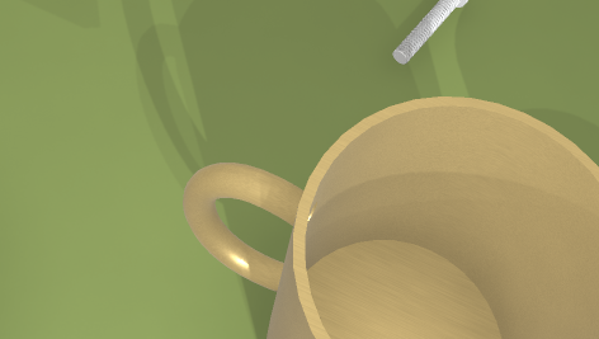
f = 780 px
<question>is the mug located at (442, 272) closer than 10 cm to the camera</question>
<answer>no</answer>
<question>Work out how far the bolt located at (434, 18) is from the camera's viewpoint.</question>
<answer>Estimated at 34.8 cm.</answer>
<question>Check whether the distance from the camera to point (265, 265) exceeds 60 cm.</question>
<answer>no</answer>
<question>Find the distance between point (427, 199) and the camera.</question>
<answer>It's roughly 26.9 cm from the lens.</answer>
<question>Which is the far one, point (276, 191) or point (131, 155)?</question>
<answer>Point (131, 155) is the more distant one.</answer>
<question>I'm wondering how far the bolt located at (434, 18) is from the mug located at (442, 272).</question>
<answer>Around 11.8 cm.</answer>
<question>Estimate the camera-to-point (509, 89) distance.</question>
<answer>It's 34.7 cm away.</answer>
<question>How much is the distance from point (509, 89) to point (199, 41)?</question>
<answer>Somewhere around 14.0 cm.</answer>
